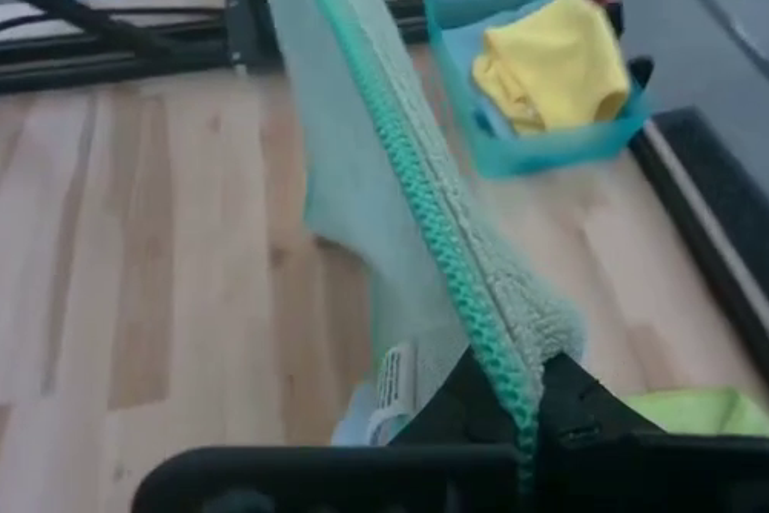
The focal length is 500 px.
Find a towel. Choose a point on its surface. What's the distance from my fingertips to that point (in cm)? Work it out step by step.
Where the fingertips would meet: pixel (496, 344), depth ≈ 10.9 cm
Towel: pixel (550, 71), depth ≈ 57.0 cm
Forward = object depth − fingertip depth = 57.0 − 10.9 = 46.1 cm
Right of the fingertips ≈ 10.6 cm
Down from the fingertips ≈ -23.3 cm
Distance = √(forward² + right² + down²) = √(46.1² + 10.6² + (-23.3)²) = 52.7 cm
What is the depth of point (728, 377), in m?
0.43
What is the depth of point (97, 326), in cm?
42.8
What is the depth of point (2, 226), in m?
0.48
